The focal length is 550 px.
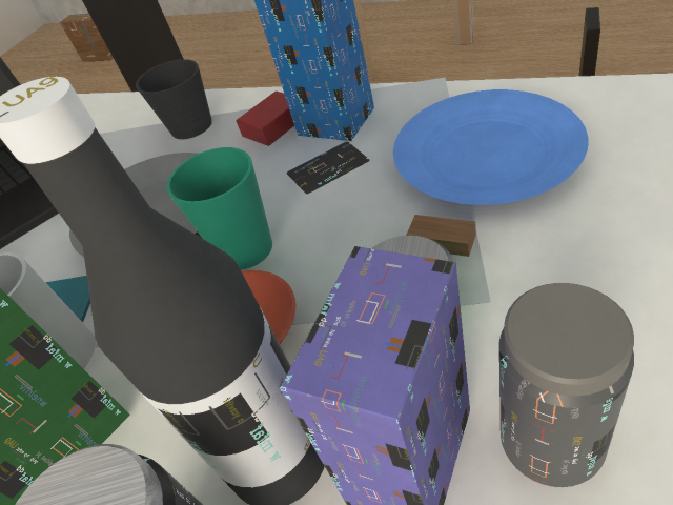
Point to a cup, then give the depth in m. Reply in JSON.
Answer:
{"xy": [178, 101], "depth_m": 0.710}

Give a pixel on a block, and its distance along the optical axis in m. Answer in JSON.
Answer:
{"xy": [446, 233], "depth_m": 0.507}

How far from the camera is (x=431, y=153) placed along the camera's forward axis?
614mm

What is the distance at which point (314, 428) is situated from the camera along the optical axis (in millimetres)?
280

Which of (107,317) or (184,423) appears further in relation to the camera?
(184,423)

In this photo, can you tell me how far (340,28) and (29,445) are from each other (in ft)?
1.577

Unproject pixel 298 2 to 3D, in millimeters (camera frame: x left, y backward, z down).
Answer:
(38, -564, -254)

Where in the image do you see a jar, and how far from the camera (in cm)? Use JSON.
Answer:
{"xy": [563, 381], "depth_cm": 26.3}

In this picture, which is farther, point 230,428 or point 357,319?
point 230,428

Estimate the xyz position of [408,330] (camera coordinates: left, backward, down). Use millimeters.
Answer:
(-35, -263, 38)

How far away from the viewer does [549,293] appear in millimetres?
298

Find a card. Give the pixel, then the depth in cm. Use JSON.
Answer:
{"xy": [327, 167], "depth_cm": 64.4}

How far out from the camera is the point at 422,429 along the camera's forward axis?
27.4cm

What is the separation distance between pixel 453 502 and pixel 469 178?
32.9 centimetres

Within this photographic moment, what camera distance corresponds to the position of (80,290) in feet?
1.916

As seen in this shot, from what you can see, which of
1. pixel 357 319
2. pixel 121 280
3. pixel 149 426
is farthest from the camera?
pixel 149 426

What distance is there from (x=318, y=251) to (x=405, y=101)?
0.893 feet

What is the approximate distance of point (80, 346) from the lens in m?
0.509

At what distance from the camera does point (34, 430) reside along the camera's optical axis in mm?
404

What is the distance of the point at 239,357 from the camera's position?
0.919ft

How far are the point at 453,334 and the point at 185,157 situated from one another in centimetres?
49.4
